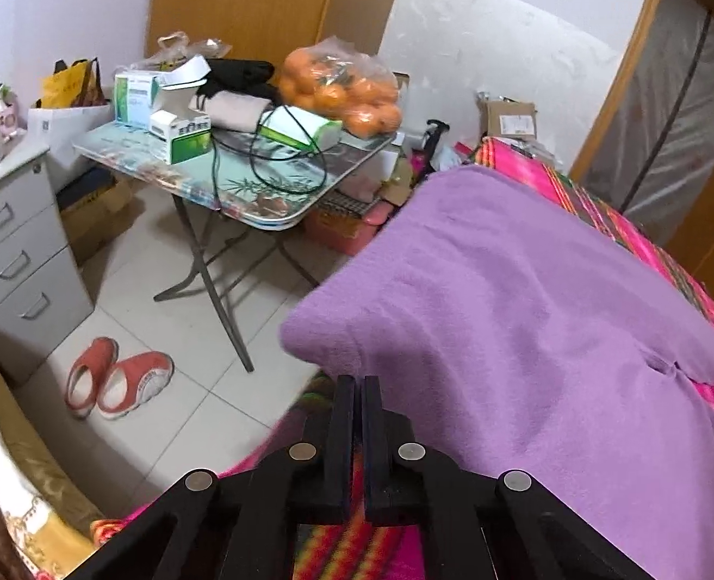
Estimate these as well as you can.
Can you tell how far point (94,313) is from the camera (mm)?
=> 840 mm, roughly.
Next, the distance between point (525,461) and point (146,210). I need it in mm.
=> About 1555 mm apart.
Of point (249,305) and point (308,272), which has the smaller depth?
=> Point (249,305) is nearer the lens.
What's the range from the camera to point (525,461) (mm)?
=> 118 mm or so.
